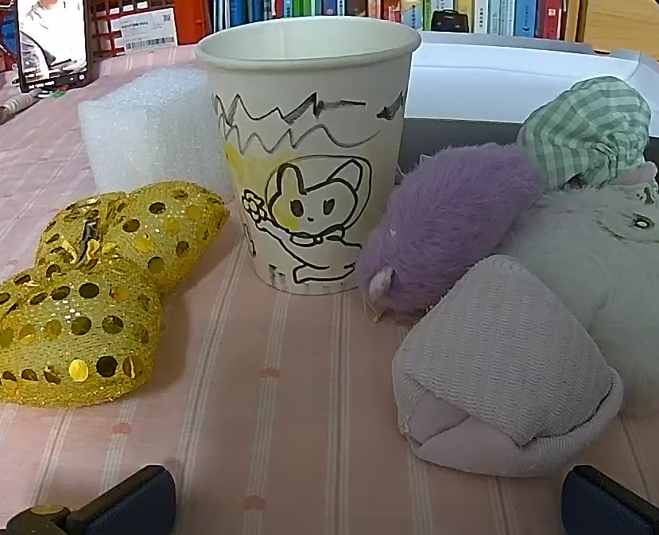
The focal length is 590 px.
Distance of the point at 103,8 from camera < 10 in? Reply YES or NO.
NO.
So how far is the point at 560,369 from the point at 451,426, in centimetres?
Around 3.1 cm.
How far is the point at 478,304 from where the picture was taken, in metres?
Around 0.144 m.
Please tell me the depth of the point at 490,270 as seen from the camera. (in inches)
Around 5.8 in.
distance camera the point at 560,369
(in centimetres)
Around 13.4 cm.
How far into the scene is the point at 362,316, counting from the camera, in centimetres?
Around 20.5 cm.
